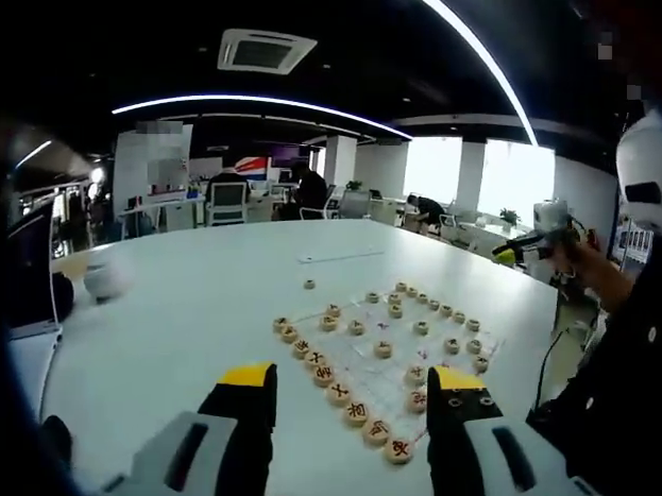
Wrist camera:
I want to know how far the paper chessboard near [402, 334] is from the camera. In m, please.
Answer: around 0.317 meters
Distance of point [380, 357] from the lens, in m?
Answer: around 0.266 meters
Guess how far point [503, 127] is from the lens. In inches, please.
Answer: around 114.4 inches
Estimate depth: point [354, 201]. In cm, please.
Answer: around 323.4 centimeters
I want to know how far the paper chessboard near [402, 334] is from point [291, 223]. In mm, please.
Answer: around 856 millimeters
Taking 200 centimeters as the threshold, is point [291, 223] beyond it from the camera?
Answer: no
